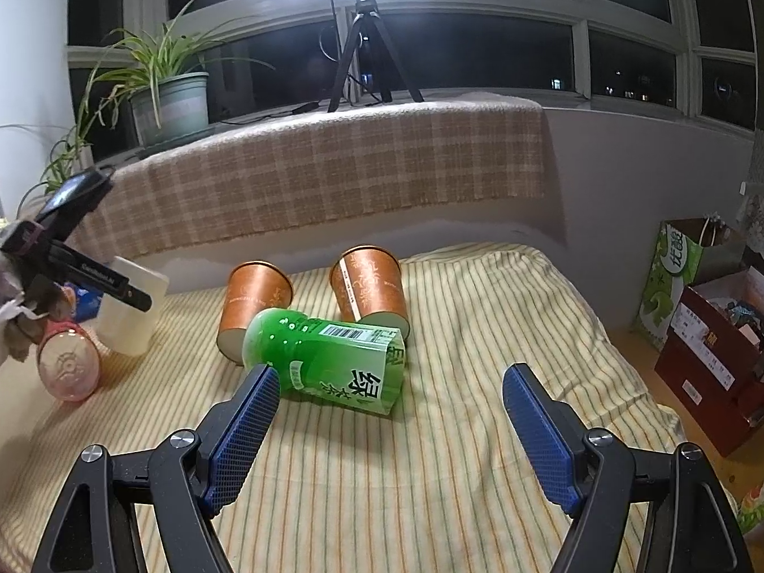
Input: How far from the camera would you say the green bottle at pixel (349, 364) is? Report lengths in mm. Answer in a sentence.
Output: The camera is separated from the green bottle at pixel (349, 364) by 220 millimetres.
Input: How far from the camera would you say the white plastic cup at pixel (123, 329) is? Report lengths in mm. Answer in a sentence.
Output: The camera is separated from the white plastic cup at pixel (123, 329) by 279 millimetres.
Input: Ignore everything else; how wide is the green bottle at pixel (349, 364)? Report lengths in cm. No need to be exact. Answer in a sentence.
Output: The green bottle at pixel (349, 364) is approximately 6 centimetres in width.
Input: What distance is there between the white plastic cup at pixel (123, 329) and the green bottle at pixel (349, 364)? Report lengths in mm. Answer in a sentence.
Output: Measured in 3D, the distance from the white plastic cup at pixel (123, 329) to the green bottle at pixel (349, 364) is 258 millimetres.
